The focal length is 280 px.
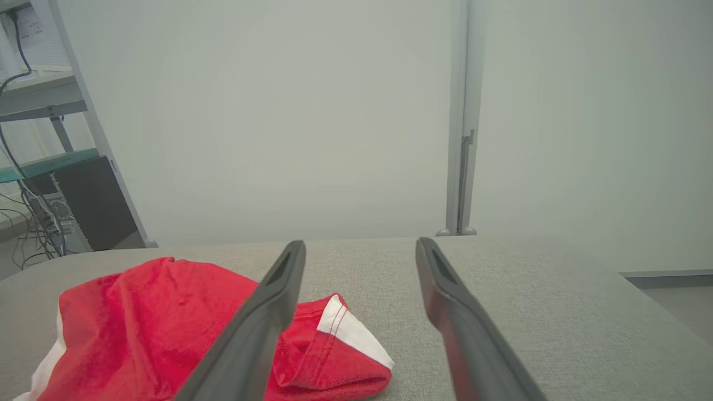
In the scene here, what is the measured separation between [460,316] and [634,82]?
854 mm

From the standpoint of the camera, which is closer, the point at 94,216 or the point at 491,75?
the point at 491,75

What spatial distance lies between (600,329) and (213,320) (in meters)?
0.383

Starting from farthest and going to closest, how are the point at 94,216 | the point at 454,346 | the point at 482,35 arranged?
the point at 94,216 → the point at 482,35 → the point at 454,346

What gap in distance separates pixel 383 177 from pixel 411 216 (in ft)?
0.452

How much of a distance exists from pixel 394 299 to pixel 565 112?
0.642 meters

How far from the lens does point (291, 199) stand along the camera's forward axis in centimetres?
79.4

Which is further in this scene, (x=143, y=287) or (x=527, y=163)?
(x=527, y=163)

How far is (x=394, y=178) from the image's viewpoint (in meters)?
0.736

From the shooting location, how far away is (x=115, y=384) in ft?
0.749

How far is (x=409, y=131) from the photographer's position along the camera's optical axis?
26.89 inches

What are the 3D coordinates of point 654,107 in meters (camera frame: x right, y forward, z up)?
(0.689, 0.598, 0.271)

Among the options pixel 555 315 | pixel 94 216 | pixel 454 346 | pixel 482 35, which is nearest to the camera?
pixel 454 346

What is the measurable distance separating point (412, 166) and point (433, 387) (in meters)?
0.577

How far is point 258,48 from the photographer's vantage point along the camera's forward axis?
64.2 centimetres

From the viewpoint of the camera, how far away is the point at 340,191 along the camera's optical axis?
0.767m

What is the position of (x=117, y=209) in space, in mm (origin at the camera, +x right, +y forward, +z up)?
(-1420, 1604, 88)

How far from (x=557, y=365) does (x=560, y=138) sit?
620 mm

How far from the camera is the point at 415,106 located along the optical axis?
658 mm

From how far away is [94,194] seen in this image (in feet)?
4.729

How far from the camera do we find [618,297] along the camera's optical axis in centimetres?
30.8

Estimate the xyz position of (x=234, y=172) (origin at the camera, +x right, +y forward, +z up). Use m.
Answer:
(-0.345, 0.778, 0.147)

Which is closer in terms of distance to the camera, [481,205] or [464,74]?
[464,74]
